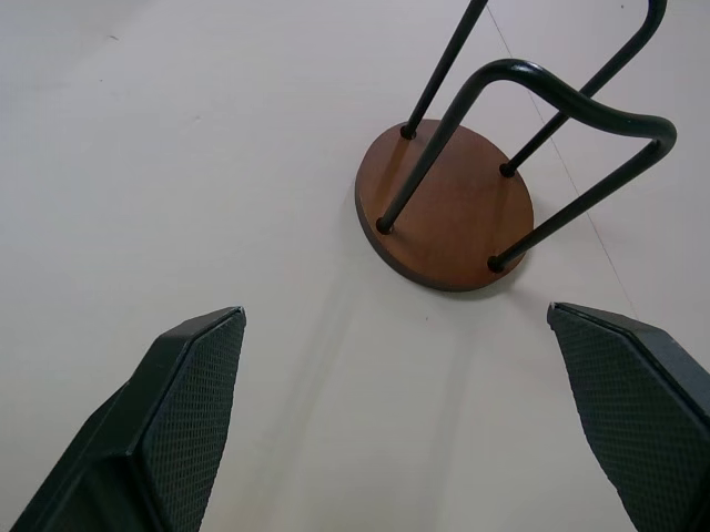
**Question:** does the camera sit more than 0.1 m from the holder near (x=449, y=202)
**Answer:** Yes.

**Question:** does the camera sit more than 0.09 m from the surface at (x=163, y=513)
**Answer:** No.

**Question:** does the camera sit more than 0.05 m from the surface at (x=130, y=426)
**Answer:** Yes.

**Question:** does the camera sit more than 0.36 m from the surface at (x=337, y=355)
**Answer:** No.

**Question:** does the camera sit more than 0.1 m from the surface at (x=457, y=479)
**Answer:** Yes.

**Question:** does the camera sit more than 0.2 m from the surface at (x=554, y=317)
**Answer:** No.

